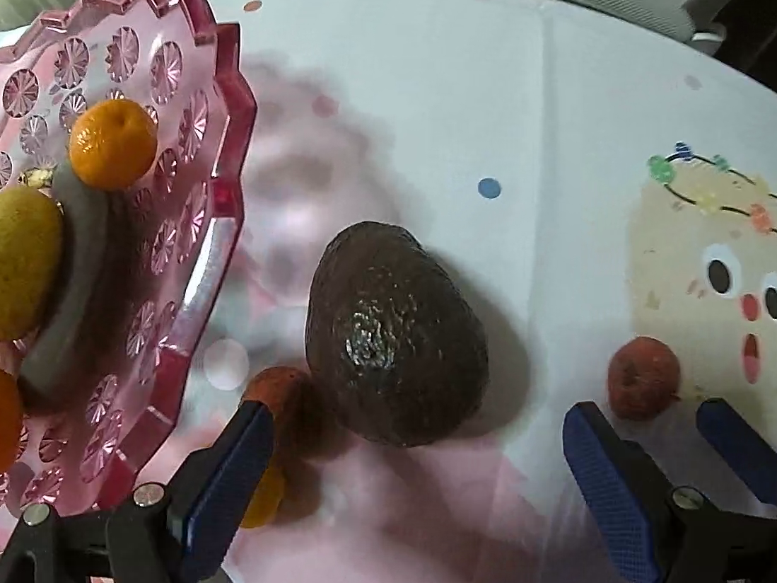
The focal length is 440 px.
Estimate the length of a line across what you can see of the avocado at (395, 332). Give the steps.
True span ~ 5.3 cm
Opposite edges: (315, 388), (459, 290)
Span in pixels = sqrt((459 - 315)**2 + (388 - 290)**2) = 174 px
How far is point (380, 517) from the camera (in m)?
0.151
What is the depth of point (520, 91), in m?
0.208
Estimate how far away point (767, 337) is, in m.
0.176
